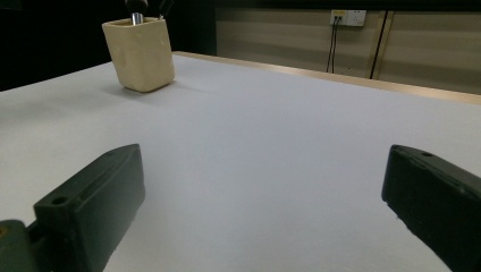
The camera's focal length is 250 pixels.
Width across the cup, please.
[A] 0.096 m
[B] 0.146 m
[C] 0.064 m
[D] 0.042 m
[A] 0.096 m
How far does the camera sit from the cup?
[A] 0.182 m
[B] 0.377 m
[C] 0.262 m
[B] 0.377 m
